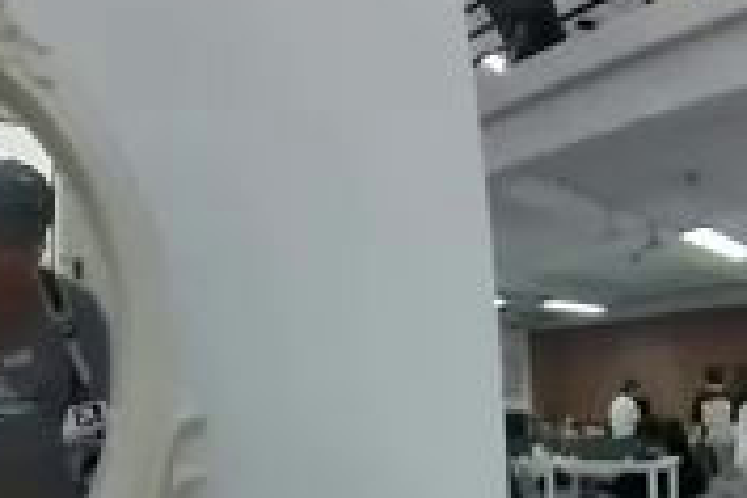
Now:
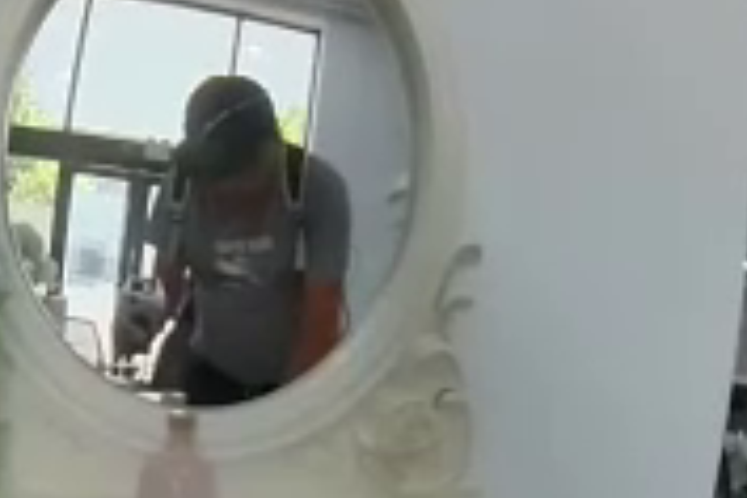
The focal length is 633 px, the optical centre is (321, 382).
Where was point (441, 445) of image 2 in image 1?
out of view
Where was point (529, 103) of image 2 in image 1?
[240, 232]
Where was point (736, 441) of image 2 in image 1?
[520, 464]
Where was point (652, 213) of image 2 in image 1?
[393, 321]
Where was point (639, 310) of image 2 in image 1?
[396, 426]
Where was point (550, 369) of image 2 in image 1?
out of view
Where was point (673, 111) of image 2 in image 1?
[401, 208]
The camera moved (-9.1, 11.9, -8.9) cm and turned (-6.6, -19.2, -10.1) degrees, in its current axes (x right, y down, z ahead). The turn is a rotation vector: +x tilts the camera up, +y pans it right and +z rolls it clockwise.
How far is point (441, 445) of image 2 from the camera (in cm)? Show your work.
In image 1: out of view, so can't triangulate
Depth ≈ 76.2 cm
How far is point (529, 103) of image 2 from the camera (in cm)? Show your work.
In image 1: (240, 232)
Lens distortion: too large to triangulate
Depth ≈ 78.3 cm
